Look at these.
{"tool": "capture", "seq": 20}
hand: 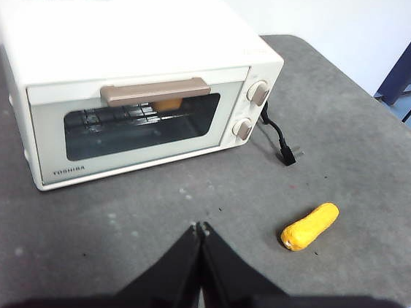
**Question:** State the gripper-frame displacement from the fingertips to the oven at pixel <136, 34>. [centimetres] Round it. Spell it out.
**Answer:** left eight centimetres; up eight centimetres; forward thirty-six centimetres

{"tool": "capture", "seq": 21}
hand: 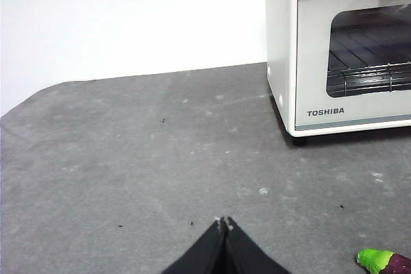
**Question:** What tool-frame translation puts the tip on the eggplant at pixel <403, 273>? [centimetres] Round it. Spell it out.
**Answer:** right twelve centimetres; down seven centimetres; forward six centimetres

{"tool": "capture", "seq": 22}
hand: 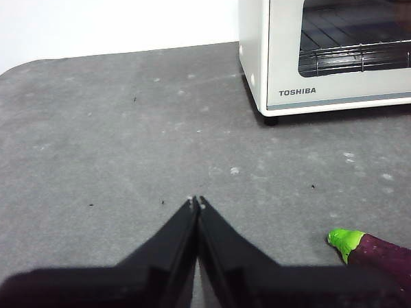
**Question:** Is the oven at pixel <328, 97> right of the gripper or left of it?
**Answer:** right

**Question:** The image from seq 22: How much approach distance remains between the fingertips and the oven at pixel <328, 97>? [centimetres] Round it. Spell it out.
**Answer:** twenty-five centimetres

